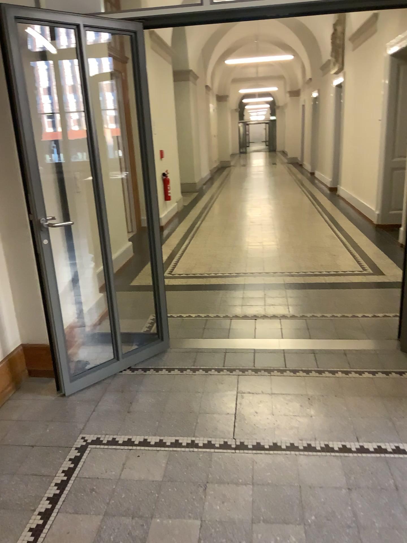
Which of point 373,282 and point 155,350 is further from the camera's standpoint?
point 373,282

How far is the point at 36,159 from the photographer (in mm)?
2355

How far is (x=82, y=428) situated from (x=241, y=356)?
116cm

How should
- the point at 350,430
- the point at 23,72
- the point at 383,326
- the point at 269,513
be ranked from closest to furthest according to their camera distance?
the point at 269,513, the point at 350,430, the point at 23,72, the point at 383,326

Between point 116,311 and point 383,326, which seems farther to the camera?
point 383,326

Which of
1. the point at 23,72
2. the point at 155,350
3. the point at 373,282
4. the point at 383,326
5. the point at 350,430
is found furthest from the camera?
the point at 373,282

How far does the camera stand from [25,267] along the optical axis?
2801mm

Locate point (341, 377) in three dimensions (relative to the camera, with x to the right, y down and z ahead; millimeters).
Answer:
(843, 681, 2740)

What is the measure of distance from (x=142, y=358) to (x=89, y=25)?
6.65ft

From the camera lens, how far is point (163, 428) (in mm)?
2348

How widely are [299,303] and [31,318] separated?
2.22 metres

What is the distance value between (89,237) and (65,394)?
1296mm

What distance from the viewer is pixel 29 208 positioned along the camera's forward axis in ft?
7.72

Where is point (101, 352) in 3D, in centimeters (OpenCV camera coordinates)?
(-70, 60, 311)

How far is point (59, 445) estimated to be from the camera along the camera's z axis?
7.42 ft

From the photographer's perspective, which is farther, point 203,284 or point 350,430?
point 203,284

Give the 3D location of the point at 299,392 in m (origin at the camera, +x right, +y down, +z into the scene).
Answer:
(0.56, 0.73, 2.61)

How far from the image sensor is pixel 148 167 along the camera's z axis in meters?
2.81

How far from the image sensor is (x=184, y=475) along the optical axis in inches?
79.4

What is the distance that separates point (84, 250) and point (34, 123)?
4.18 ft

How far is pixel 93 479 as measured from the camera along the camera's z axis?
2.03 m

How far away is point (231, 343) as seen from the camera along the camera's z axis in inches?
129

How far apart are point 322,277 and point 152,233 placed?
7.38 ft
